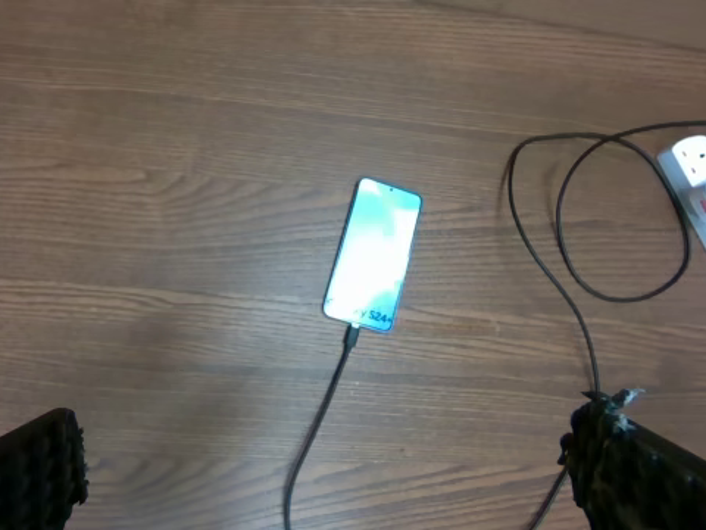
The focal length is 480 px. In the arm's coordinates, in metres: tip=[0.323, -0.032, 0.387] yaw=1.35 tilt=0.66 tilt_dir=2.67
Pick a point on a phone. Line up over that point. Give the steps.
Phone: at (365, 286)
Where the gripper would land: (235, 369)
Gap right in the image ~ 0.132 m
Gap up in the image ~ 0.087 m
Image right, in the arm's axes = (cos(yaw), sin(yaw)) = (cos(1.35), sin(1.35)) = (0.219, 0.976)
Image up, in the arm's axes = (-sin(yaw), cos(yaw)) = (-0.976, 0.219)
Move = gap right * image right + gap up * image up = 0.132 * (0.219, 0.976) + 0.087 * (-0.976, 0.219) = (-0.056, 0.148) m
Goal = tip + move = (0.323, -0.032) + (-0.056, 0.148) = (0.267, 0.116) m
Length of the move = sqrt((-0.056)**2 + 0.148**2) = 0.158 m
Lined up to begin with (within 0.02 m)? 0.158 >= 0.02, so no
